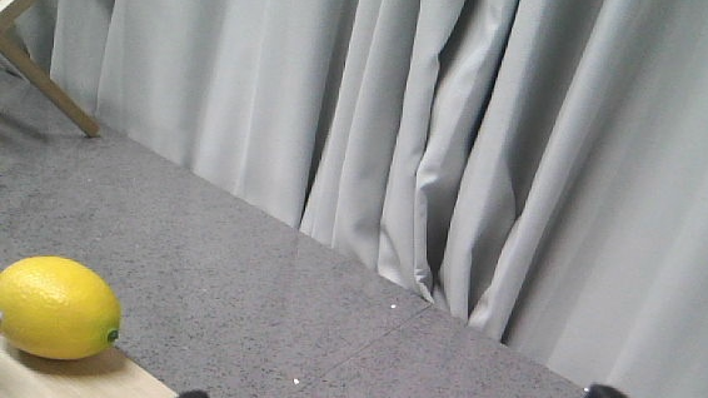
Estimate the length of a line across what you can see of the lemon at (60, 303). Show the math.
Real size ≈ 6.8 cm
Edge pixels: (60, 257), (60, 358)
Size in the image = 358 - 257 = 101 px
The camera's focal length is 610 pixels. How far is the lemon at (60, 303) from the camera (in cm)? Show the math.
Depth = focal length * real size / size in the image = 610 * 6.8 / 101 = 41.1 cm
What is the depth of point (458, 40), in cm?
60.6
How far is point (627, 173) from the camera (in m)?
0.595
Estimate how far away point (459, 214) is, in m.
0.643
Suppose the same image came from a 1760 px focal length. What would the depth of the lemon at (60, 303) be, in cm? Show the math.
Depth = focal length * real size / size in the image = 1760 * 6.8 / 101 = 118.5 cm
